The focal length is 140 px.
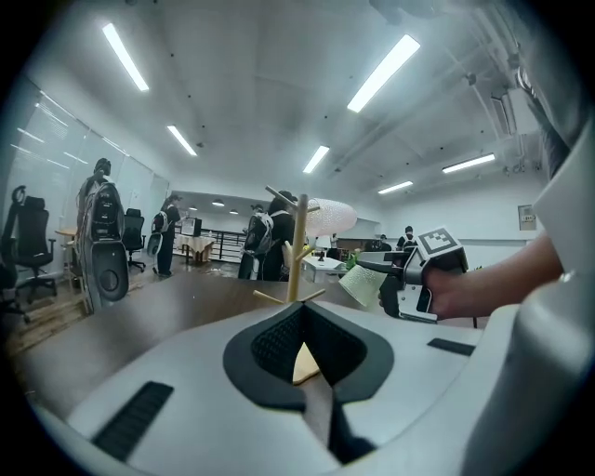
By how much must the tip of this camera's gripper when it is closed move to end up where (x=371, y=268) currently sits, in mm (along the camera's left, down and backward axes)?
(-123, 10, -130)

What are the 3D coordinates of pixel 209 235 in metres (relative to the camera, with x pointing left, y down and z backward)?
(2.576, 0.041, -3.580)

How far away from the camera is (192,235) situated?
2924 millimetres

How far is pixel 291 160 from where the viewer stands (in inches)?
171.17

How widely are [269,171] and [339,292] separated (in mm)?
4812

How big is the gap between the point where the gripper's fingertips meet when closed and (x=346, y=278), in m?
0.188

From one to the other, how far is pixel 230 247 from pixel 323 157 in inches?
174.24

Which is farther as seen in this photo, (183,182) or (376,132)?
(183,182)

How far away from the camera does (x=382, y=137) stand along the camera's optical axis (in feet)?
7.960

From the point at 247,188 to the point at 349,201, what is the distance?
3.872 meters

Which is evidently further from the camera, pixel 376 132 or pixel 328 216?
pixel 376 132

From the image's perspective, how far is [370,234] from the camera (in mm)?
5778

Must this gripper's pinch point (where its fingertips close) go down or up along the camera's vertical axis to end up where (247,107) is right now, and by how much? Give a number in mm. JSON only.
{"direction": "up", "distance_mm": 2873}

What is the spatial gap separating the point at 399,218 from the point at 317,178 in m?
3.656

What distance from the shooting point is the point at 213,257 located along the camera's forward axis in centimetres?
424.0

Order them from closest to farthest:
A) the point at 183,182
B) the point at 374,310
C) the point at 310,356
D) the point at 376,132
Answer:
1. the point at 310,356
2. the point at 374,310
3. the point at 376,132
4. the point at 183,182

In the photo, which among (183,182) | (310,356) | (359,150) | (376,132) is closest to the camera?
(310,356)

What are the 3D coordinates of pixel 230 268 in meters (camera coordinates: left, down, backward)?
(1.957, 0.948, -3.610)

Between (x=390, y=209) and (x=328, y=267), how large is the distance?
17.841ft

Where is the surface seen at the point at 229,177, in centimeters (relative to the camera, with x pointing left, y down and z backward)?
(236.5, -190.0, -418.1)

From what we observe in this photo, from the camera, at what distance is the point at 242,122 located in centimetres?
281.4

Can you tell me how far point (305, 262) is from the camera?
1.779 meters

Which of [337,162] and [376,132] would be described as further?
[337,162]

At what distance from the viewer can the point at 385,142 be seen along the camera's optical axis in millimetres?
2780

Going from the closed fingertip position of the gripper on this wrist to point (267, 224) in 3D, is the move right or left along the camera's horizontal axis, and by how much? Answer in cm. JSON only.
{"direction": "left", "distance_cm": 31.3}

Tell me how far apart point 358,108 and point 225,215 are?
556.8 cm

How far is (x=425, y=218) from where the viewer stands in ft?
13.071
